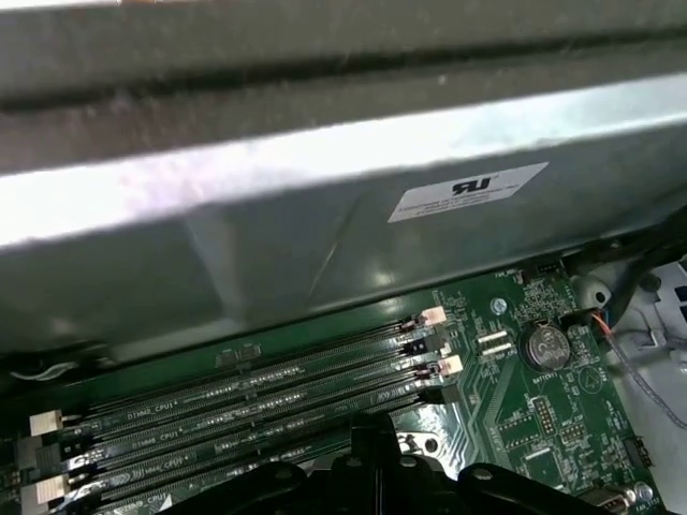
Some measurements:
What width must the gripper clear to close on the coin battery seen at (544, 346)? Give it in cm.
The coin battery seen at (544, 346) measures 2.2cm across.
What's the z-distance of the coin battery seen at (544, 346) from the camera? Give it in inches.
The coin battery seen at (544, 346) is at a depth of 7.5in.
